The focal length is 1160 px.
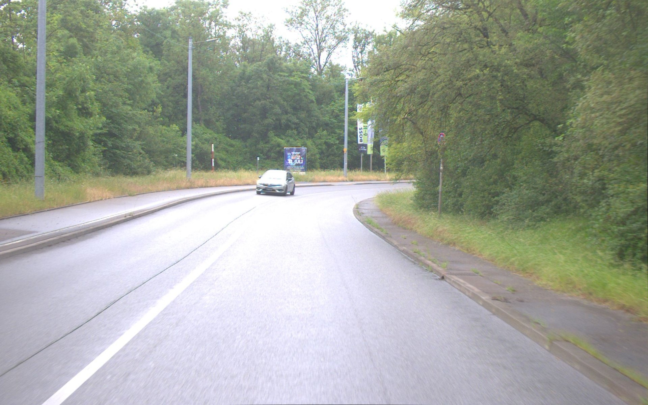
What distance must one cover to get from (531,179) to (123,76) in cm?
3956

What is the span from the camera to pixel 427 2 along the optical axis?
40885 millimetres

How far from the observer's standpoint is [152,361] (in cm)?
968

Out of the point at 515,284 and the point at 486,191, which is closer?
the point at 515,284

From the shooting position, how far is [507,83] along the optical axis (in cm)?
2822

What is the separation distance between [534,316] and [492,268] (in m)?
7.65

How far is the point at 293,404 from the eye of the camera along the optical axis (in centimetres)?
807

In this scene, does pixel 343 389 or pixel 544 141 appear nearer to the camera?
pixel 343 389

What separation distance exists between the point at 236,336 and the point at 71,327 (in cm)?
180

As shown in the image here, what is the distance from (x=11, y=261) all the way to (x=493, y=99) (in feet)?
42.8

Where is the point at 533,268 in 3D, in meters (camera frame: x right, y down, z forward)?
(3.48, 1.14, 18.98)

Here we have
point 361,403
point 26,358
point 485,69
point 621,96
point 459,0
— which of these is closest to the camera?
point 361,403

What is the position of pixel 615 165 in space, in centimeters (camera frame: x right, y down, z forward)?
(577, -64, 2269)

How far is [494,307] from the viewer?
14.2 meters

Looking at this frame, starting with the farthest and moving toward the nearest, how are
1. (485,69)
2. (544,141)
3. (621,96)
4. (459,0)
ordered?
(459,0), (544,141), (485,69), (621,96)

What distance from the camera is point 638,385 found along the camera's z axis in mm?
8291

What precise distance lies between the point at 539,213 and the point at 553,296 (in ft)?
47.3

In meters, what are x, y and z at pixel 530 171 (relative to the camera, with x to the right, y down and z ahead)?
(5.54, -0.70, 30.76)

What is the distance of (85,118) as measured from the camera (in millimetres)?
52623

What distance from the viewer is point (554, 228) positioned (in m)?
28.3

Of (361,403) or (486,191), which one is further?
(486,191)

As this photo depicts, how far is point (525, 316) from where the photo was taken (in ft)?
42.0

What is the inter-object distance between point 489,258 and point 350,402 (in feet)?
51.0
